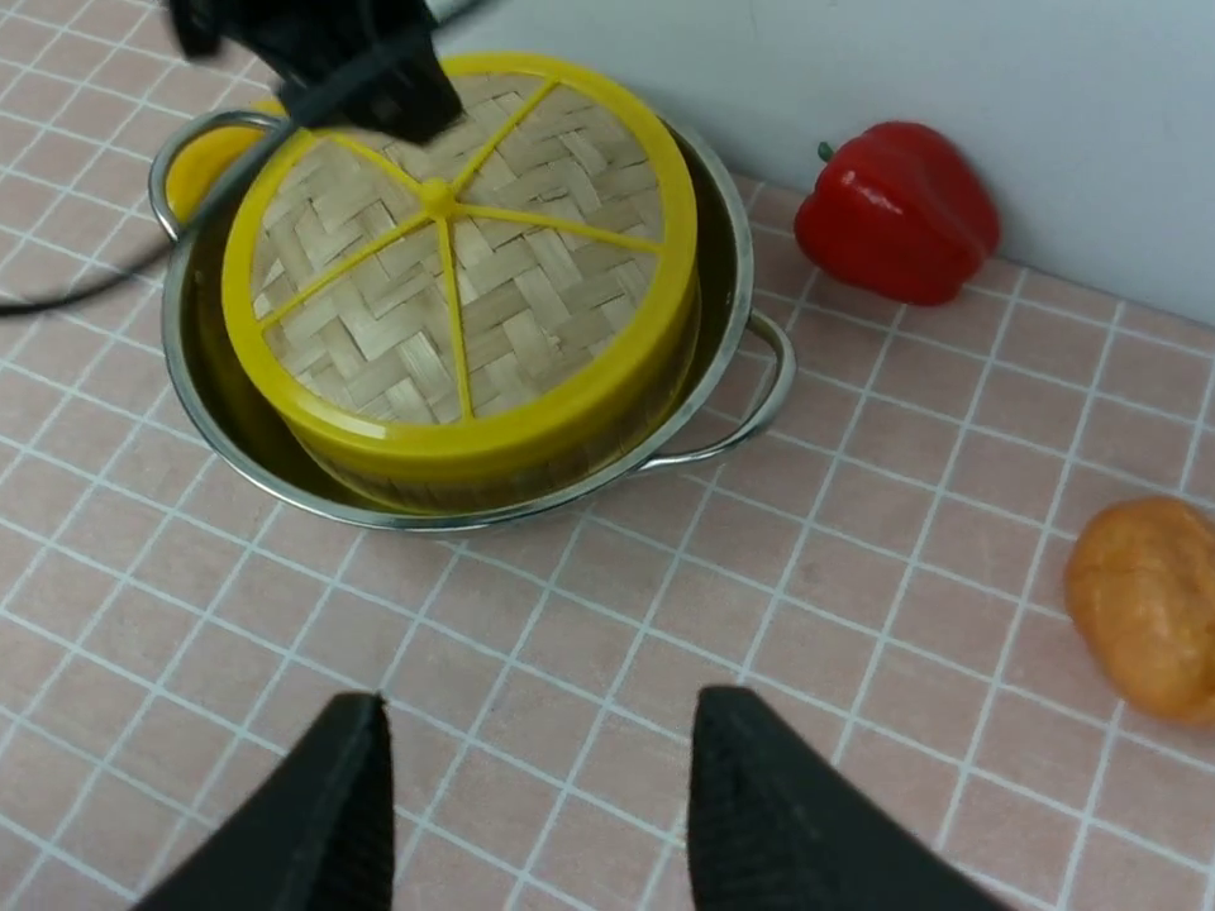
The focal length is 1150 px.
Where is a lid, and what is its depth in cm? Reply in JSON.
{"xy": [458, 276], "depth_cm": 50.0}
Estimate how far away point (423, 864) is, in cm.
48.0
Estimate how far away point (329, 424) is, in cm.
49.4
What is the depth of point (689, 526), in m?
0.54
